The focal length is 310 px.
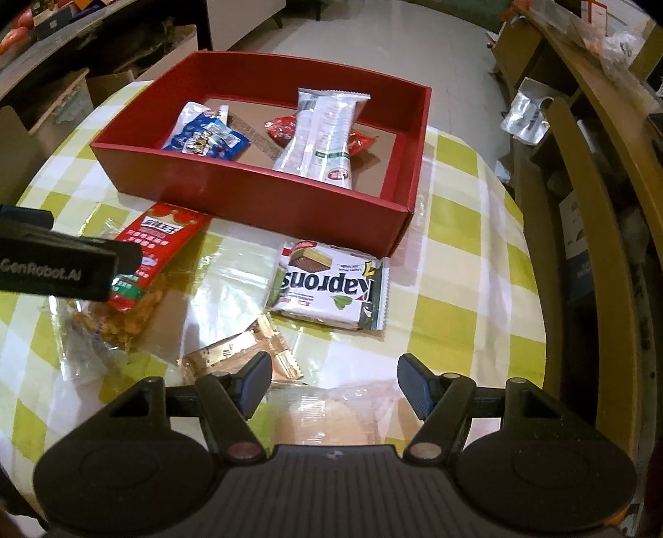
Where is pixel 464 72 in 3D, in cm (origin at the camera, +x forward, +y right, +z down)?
(94.1, 52.7, -87.4)

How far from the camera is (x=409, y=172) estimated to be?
216 millimetres

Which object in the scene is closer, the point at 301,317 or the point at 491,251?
the point at 301,317

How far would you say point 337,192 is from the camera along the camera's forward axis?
18.5cm

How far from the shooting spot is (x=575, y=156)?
13.73 inches

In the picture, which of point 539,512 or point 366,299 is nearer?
point 539,512

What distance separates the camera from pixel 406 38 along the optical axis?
40.01 inches

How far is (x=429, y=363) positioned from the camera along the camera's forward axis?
21.8 centimetres

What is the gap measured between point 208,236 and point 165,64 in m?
0.600

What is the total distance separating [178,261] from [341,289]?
5.40 inches

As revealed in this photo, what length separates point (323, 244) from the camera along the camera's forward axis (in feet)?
0.754

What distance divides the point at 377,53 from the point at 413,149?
102.1 cm

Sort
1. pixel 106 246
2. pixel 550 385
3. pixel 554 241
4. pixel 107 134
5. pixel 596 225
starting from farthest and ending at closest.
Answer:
pixel 554 241 → pixel 550 385 → pixel 596 225 → pixel 107 134 → pixel 106 246

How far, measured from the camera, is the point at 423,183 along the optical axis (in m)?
0.289

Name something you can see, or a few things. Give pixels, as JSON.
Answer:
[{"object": "gold packet", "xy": [243, 356]}]

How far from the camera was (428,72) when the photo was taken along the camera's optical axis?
88.6 cm

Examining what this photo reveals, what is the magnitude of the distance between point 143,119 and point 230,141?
0.105 metres

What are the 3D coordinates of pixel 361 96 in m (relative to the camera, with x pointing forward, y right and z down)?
(0.257, 0.027, -0.185)
